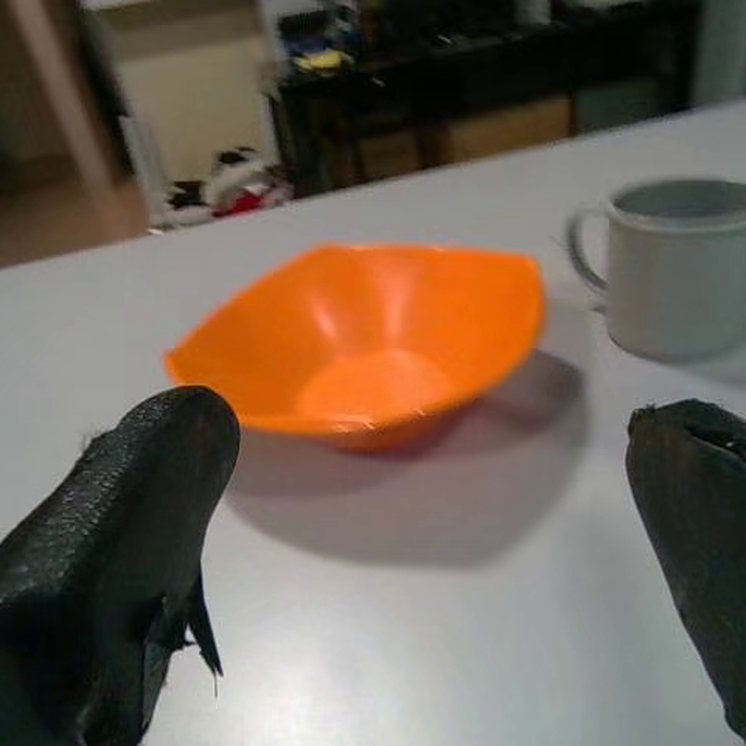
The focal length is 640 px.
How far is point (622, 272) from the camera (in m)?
0.344
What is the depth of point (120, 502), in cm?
6.6
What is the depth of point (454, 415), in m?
0.338
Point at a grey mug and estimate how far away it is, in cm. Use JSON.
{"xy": [683, 261], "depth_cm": 31.8}
